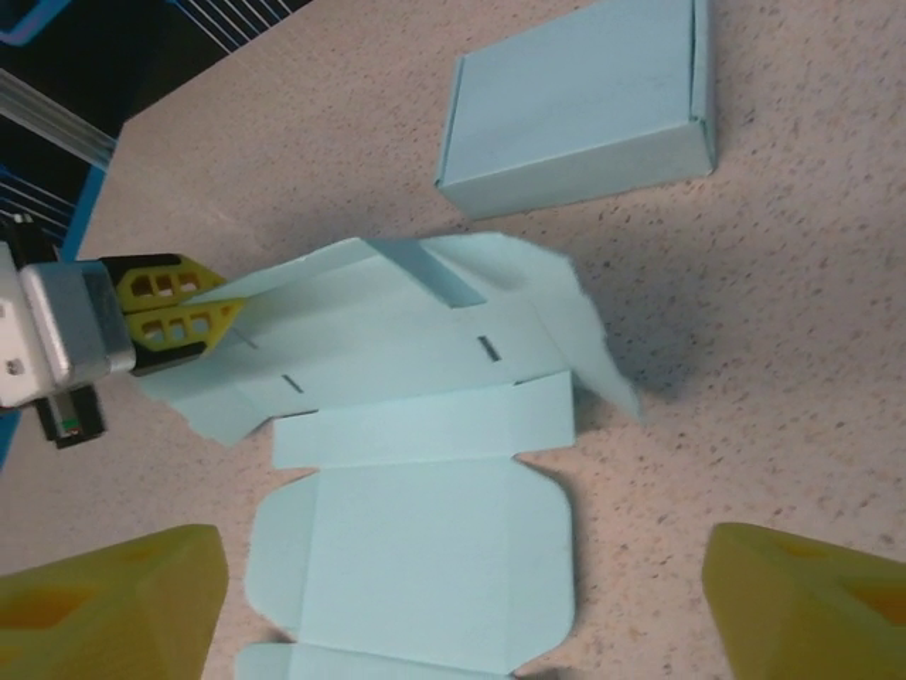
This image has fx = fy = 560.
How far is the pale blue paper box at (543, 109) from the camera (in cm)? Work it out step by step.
True span ≈ 15.3 cm
Endpoints: (446, 126), (712, 80)
Span in pixels = √((712 − 446)² + (126 − 80)²) = 270 px
Depth = focal length × true span / span in pixels = 560 × 15.3 / 270 = 31.7 cm
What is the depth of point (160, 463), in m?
0.464
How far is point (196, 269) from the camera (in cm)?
28.1
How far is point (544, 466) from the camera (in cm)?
28.1
